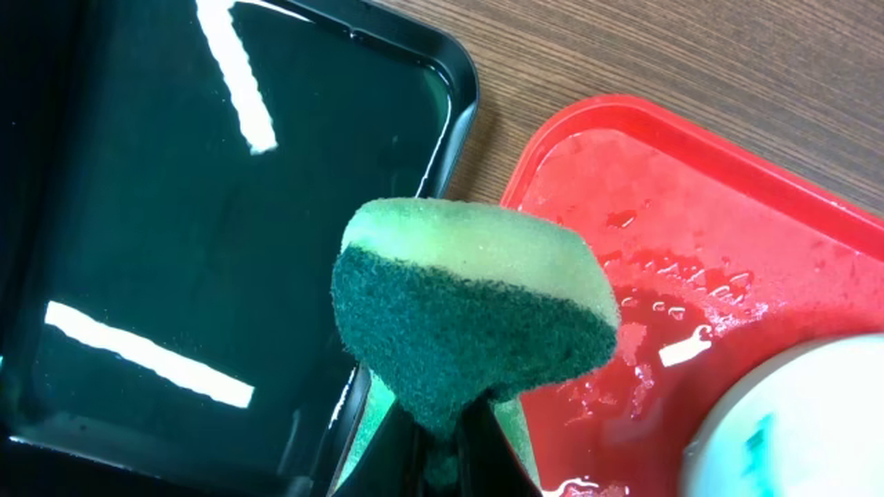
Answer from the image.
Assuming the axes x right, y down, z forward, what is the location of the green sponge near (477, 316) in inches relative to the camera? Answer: (0.2, 0.4, 2.9)
